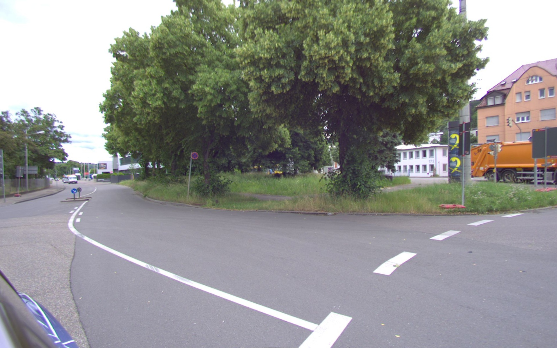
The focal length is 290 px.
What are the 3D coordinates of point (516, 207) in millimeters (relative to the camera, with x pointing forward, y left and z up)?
(11304, -9472, -1322)

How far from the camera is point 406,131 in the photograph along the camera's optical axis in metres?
13.4

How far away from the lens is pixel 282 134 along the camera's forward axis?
1987cm

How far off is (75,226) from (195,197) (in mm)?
8301

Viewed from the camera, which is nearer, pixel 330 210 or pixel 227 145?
pixel 330 210

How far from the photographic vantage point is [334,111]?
14.0 meters

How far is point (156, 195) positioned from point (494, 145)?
26755 millimetres

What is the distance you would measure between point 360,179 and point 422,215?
319 centimetres

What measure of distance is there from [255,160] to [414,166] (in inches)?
2000

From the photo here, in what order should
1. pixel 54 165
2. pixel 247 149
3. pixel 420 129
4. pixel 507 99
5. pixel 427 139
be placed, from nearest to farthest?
pixel 420 129 < pixel 427 139 < pixel 247 149 < pixel 507 99 < pixel 54 165

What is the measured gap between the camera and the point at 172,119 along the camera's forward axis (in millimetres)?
21160

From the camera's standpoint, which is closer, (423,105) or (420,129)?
(423,105)

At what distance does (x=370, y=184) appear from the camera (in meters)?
13.4

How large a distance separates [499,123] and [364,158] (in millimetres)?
48640

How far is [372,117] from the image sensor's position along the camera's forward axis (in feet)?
43.3

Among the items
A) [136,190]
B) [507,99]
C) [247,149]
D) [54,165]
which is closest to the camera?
[247,149]

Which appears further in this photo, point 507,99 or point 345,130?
point 507,99

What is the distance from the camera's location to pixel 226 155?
61.3 ft

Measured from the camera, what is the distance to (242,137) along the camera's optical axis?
1955 cm

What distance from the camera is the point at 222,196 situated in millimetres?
18805

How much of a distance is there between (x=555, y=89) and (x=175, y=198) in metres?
55.8

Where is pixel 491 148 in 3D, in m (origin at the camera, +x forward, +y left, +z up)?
(23.27, -17.44, 1.95)

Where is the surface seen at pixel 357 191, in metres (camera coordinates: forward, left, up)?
(12.76, -3.69, -0.79)
